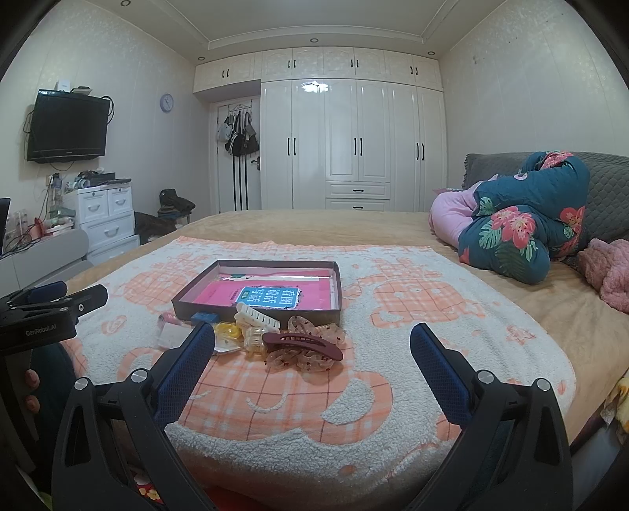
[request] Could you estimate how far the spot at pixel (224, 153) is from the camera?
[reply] It's roughly 323.6 centimeters from the lens.
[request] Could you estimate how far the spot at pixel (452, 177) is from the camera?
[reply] It's roughly 251.1 centimeters from the lens.
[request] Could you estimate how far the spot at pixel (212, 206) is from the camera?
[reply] It's roughly 348.9 centimeters from the lens.
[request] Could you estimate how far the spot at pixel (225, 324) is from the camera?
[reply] It's roughly 34.1 centimeters from the lens.
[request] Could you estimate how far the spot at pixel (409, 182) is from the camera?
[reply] It's roughly 271.0 centimeters from the lens.
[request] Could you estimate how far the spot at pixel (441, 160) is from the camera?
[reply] It's roughly 257.6 centimeters from the lens.
